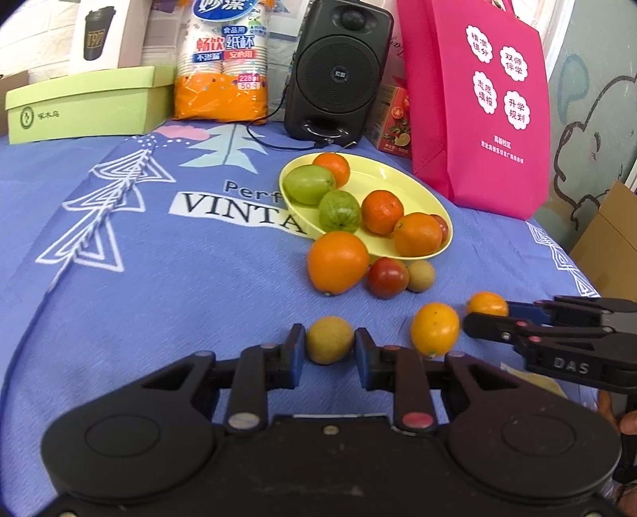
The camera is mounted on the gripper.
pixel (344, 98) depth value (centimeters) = 37.3
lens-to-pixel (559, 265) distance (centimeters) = 35.9
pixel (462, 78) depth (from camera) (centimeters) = 33.2
